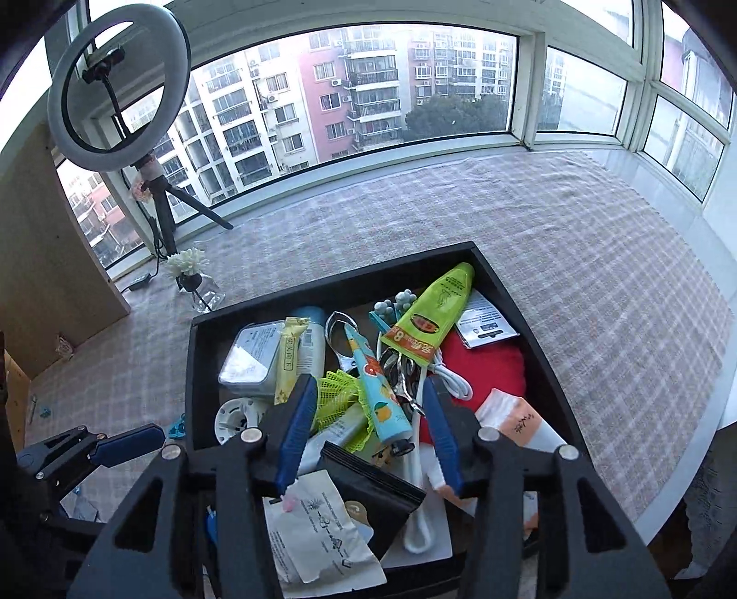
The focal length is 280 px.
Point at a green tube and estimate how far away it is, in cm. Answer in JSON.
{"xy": [420, 331], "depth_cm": 23.9}
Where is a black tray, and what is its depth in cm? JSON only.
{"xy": [213, 331], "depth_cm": 29.9}
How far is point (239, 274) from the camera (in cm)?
38.7
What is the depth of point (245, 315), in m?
0.295
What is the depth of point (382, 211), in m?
0.433
